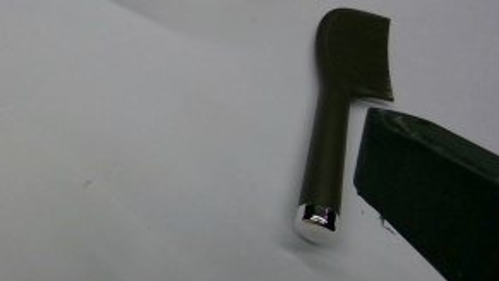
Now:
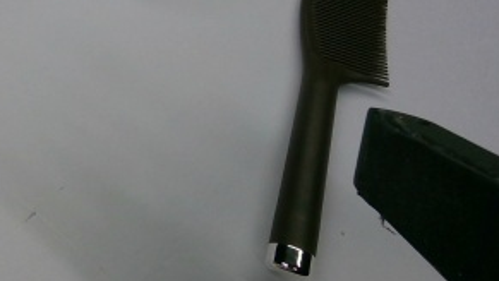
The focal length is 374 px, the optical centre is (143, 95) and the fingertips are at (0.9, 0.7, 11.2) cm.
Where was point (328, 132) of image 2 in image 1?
[344, 132]
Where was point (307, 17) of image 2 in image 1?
[322, 50]
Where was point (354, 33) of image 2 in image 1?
[362, 62]
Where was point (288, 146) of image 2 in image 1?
[310, 142]
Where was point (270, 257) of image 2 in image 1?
[299, 217]
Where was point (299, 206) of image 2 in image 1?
[322, 180]
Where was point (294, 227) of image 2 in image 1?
[319, 194]
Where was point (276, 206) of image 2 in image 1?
[302, 182]
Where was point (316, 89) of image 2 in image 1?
[332, 97]
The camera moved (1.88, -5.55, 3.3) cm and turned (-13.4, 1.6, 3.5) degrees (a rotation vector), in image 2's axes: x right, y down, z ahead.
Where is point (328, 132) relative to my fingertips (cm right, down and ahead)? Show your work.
In image 1: (344, 132)
Lens distortion: small
Without the rotation = (344, 132) rotated by (13.4, -1.6, -3.5) degrees = (331, 32)
Shift in y = 32 - 132 = -100 px
Pixels from centre = 32 - 95 = -63 px
Depth = (focal length * move down - pixels from centre * move ahead) / shift = (374 * (-5.55) - (-63) * 3.3) / (-100) = (-2075.7 - (-207.9)) / (-100) = -1867.8 / (-100) = 18.7 cm
Right of the camera = (x - centre x) * depth / focal length = (328 - 143) * 18.7 / 374 = 9.2 cm
Down from the camera = (y - centre y) * depth / focal length = (132 - 95) * 18.7 / 374 = 1.8 cm
Offset = (right, down, depth) - fingertips = (9.2, 1.8, 18.7) - (0.9, 0.7, 11.2) = (8.3, 1.1, 7.5) cm
If I closed now, would that point be between the fingertips? no
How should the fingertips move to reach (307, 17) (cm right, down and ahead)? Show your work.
In image 1: (322, 50)
Lens distortion: small
Without the rotation = (322, 50) rotated by (13.4, -1.6, -3.5) degrees = (314, -53)
Shift in y = -53 - 17 = -70 px
Pixels from centre = -53 - 95 = -148 px
Depth = (focal length * move down - pixels from centre * move ahead) / shift = (374 * (-5.55) - (-148) * 3.3) / (-70) = (-2075.7 - (-488.4)) / (-70) = -1587.3 / (-70) = 22.7 cm
Right of the camera = (x - centre x) * depth / focal length = (307 - 143) * 22.7 / 374 = 10.0 cm
Down from the camera = (y - centre y) * depth / focal length = (17 - 95) * 22.7 / 374 = -4.7 cm
Offset = (right, down, depth) - fingertips = (10.0, -4.7, 22.7) - (0.9, 0.7, 11.2) = (9.1, -5.4, 11.5) cm
If I closed now, would that point be between the fingertips? no
